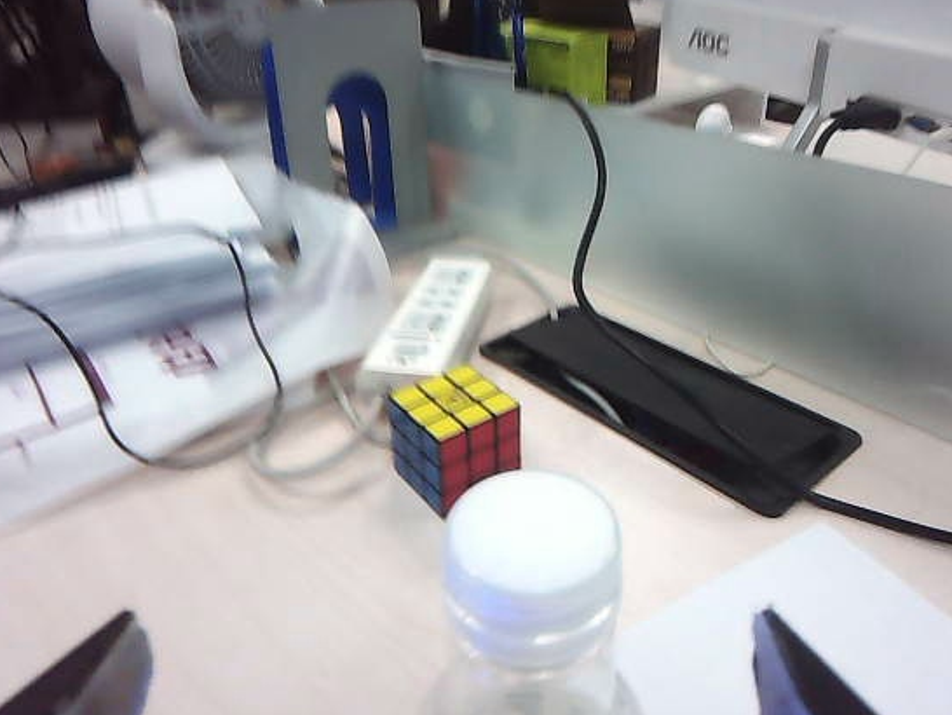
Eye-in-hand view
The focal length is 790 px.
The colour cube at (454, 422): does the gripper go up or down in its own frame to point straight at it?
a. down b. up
a
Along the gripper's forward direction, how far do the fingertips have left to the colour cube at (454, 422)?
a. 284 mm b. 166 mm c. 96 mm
a
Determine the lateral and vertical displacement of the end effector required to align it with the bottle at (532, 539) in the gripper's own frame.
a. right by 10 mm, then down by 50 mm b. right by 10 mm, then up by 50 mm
a
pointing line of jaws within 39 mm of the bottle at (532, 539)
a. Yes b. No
b
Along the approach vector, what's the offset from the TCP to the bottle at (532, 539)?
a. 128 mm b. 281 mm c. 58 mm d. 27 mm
c
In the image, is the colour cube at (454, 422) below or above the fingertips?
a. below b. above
b
